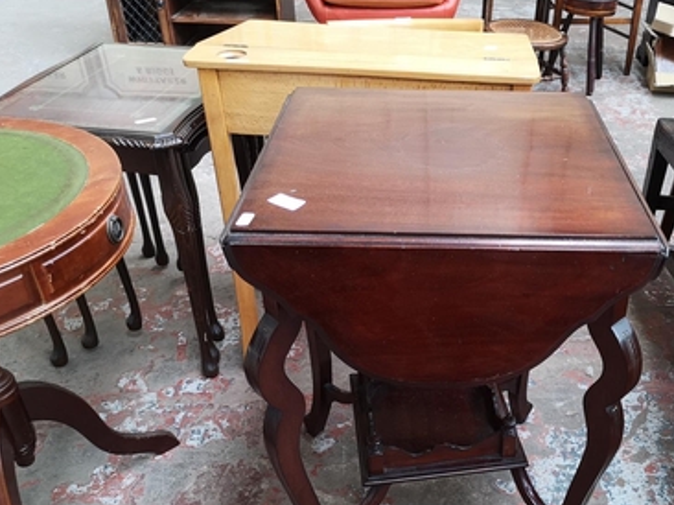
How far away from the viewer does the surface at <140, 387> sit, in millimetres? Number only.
1741

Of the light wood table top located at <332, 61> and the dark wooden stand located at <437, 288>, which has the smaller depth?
dark wooden stand

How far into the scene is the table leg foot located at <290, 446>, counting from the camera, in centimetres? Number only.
117.4

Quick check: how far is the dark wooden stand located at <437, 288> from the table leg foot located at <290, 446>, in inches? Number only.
12.0

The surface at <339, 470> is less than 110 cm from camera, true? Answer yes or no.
no

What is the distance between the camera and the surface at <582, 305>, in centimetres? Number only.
106.8

